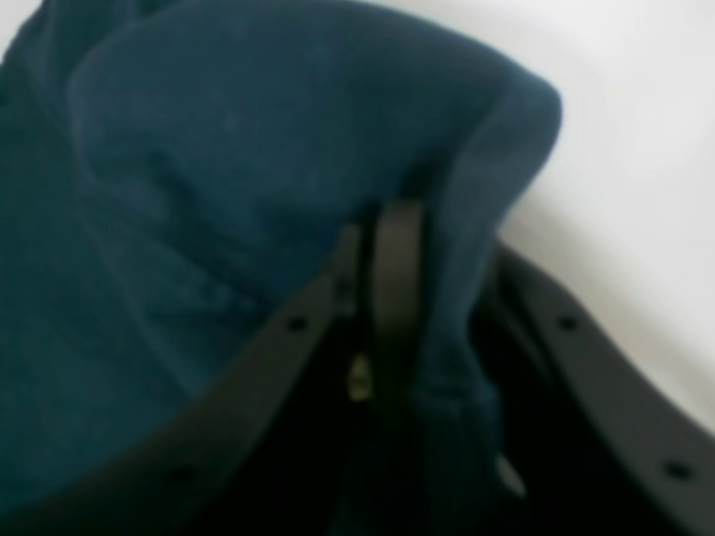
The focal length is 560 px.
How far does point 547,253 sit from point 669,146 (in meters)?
0.037

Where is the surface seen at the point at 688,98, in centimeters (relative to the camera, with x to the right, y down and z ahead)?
(7.6, -3.9, 12.0)

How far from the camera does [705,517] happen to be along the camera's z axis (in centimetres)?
4.9

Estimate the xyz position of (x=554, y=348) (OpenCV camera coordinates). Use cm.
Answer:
(2.8, 1.1, 7.7)

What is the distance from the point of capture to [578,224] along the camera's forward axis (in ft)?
0.430

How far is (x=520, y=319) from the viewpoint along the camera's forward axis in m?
0.088

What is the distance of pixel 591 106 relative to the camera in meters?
0.130

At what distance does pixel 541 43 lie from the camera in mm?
137

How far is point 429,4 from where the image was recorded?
0.502 feet

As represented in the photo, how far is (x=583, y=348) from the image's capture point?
0.077 m

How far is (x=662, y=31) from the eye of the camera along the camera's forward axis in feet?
0.402

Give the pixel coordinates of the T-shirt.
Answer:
(311, 118)
